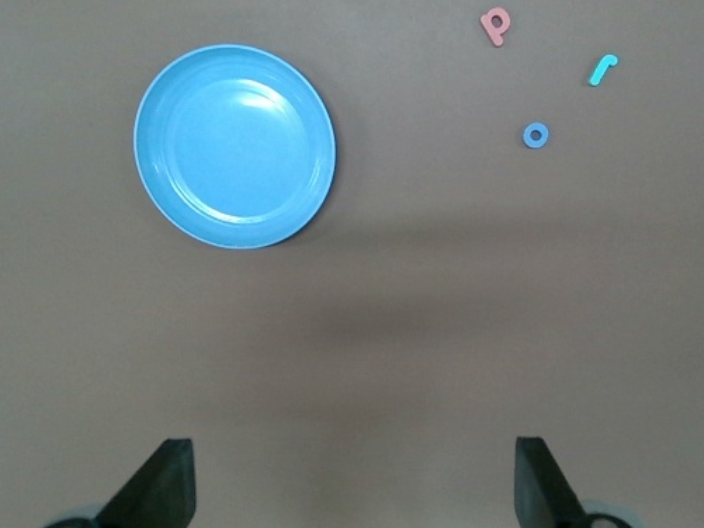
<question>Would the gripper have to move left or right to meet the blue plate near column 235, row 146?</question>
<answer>left</answer>
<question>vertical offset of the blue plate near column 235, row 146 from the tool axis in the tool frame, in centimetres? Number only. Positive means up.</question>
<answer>12.6</answer>
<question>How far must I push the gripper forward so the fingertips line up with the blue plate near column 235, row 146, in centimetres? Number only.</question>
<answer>39.6</answer>
